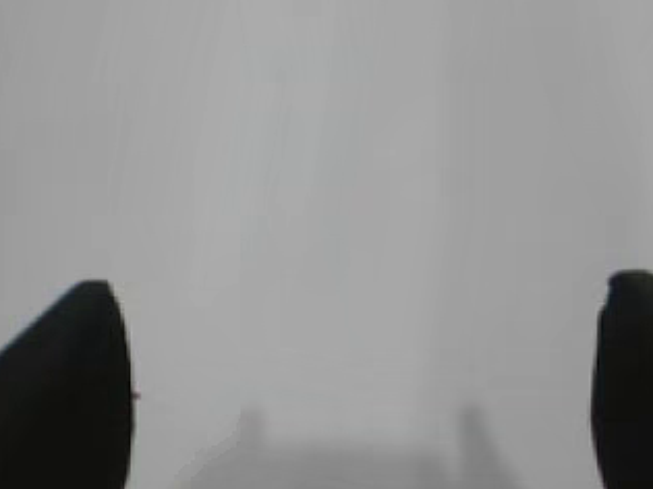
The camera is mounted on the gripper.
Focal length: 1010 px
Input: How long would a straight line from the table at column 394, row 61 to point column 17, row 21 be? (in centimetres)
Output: Roughly 13.7 centimetres in a straight line.
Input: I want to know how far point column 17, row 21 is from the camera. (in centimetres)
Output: Point column 17, row 21 sits about 36.5 centimetres away.
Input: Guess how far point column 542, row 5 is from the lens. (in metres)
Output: Somewhere near 0.347 metres.
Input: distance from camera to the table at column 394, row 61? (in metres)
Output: Its depth is about 0.342 metres.
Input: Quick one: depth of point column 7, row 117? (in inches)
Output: Roughly 13.6 inches from the viewpoint.
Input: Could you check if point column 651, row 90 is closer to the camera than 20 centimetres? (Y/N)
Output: N.
